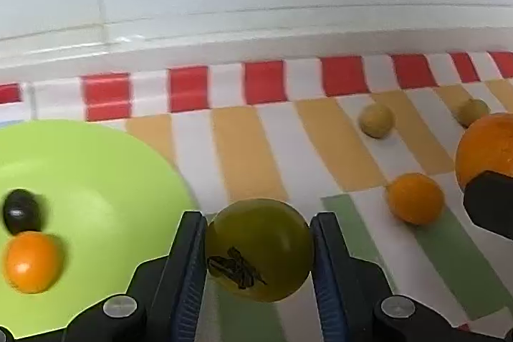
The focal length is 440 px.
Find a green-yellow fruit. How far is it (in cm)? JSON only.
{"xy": [261, 252], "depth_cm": 10.7}
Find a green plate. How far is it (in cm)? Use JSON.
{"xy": [113, 203], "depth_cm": 25.9}
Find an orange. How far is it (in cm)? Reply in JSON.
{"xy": [507, 145], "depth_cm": 13.5}
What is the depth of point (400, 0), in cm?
40.1
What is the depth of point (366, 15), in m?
0.399
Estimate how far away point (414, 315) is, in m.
0.074
